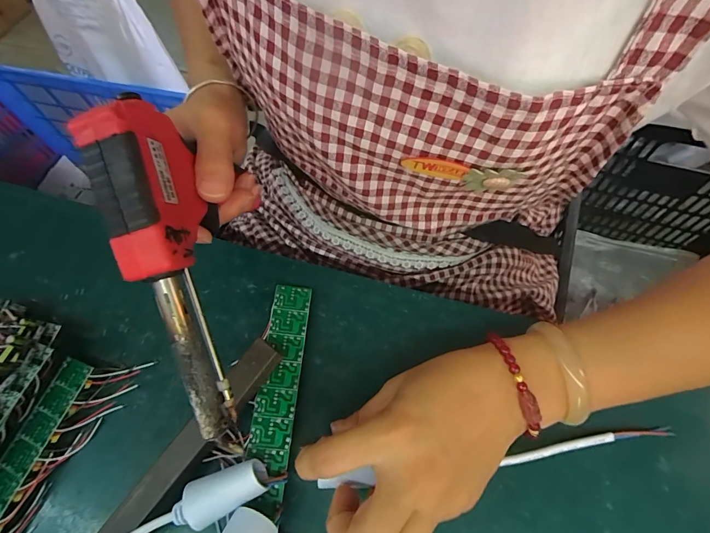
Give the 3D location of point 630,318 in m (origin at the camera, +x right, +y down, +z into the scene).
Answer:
(0.163, 0.031, 0.219)

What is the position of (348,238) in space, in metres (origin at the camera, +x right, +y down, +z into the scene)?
(-0.007, -0.029, 0.378)

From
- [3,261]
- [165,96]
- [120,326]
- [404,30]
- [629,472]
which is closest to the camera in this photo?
[404,30]

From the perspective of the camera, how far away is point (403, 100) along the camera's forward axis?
0.194 m

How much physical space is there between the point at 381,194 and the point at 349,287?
81 mm

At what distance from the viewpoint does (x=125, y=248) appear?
0.172 metres

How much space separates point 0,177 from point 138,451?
1147 mm

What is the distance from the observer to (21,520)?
0.241 metres

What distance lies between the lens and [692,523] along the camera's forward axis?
22.3 centimetres

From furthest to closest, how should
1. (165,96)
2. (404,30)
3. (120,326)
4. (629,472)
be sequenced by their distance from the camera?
(165,96) > (120,326) > (629,472) > (404,30)

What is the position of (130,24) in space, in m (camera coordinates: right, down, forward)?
(-0.472, -0.509, 0.774)

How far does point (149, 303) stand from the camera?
30.8cm

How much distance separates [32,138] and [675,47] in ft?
4.827

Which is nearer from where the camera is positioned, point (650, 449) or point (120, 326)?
point (650, 449)

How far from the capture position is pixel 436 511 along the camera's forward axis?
185mm

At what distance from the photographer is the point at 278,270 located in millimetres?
311

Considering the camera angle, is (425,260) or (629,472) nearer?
(629,472)

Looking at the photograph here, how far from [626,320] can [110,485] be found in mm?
350

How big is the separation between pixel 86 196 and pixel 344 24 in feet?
4.528

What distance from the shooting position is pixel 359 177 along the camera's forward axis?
0.253m

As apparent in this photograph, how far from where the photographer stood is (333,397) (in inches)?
10.47

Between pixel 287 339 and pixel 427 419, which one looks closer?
pixel 427 419

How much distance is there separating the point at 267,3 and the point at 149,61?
0.852m
